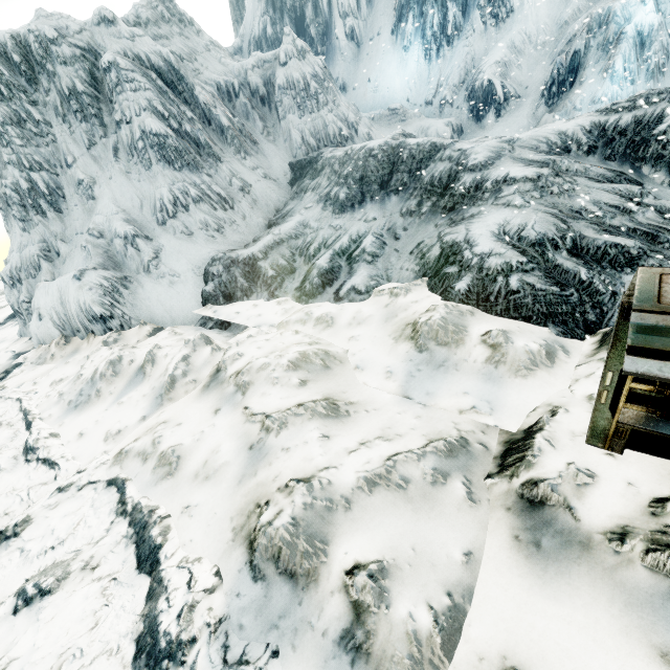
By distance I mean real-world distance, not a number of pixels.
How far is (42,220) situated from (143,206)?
15.3 feet

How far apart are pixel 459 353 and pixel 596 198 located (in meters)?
5.50

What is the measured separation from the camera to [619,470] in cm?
418

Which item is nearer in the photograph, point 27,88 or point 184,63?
point 27,88

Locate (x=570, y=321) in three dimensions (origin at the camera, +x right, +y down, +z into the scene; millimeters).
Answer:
(4963, -276, 7074)

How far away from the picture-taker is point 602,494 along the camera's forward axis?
4031 mm

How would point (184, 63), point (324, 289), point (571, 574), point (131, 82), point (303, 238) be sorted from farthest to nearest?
point (184, 63), point (131, 82), point (303, 238), point (324, 289), point (571, 574)

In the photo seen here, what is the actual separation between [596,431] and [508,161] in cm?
858

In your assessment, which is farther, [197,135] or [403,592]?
[197,135]

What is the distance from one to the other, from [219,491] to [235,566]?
4.32ft

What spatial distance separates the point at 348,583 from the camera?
155 inches

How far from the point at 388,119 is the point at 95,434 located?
2230 cm

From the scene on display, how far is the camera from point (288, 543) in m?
4.30

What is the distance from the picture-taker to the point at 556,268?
24.5 feet

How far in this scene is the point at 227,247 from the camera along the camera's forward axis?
47.4 ft

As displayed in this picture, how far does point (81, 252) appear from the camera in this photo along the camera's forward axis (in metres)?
14.2

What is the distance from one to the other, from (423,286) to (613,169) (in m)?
6.11

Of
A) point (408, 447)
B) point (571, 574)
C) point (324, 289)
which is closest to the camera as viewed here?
point (571, 574)

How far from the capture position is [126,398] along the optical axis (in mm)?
8898

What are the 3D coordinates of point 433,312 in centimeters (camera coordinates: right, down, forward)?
(227, -52, 768)

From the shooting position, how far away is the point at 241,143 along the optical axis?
16703 millimetres

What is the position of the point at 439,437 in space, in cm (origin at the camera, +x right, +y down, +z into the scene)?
(171, 167, 550)

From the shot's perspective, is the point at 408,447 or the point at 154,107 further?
the point at 154,107
